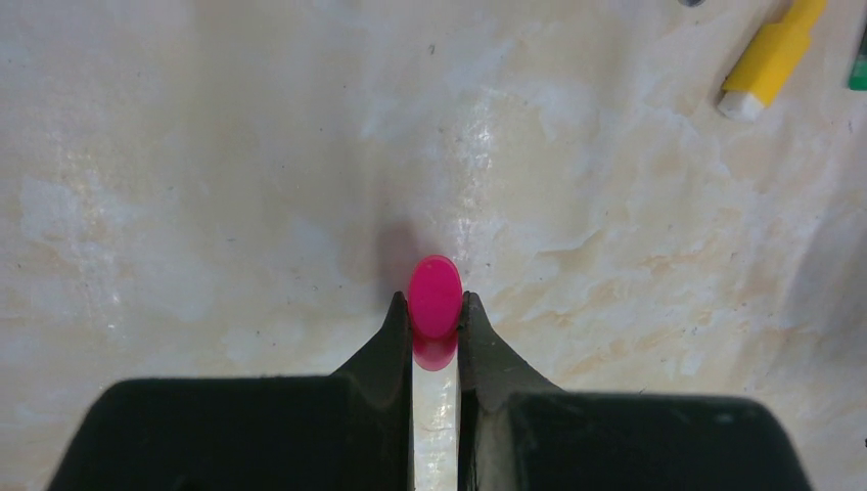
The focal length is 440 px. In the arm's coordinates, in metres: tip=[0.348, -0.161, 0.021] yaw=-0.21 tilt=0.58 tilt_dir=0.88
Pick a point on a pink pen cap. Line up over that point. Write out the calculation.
Pink pen cap: pixel (434, 295)
Going straight down, the gripper lands at: (435, 294)
Error right in the picture ≈ -0.008 m
Error up in the picture ≈ 0.014 m
Picture right, in the arm's axes = (cos(yaw), sin(yaw)) = (cos(-0.21), sin(-0.21)) = (0.978, -0.208)
Picture up, in the arm's axes = (-sin(yaw), cos(yaw)) = (0.208, 0.978)
Move = error right × picture right + error up × picture up = -0.008 × (0.978, -0.208) + 0.014 × (0.208, 0.978) = (-0.005, 0.015) m
Goal = tip + move = (0.348, -0.161) + (-0.005, 0.015) = (0.343, -0.146) m
Distance to move = √((-0.005)² + 0.015²) = 0.016 m
Lined up before the move (within 0.02 m)? 0.016 < 0.02, so yes
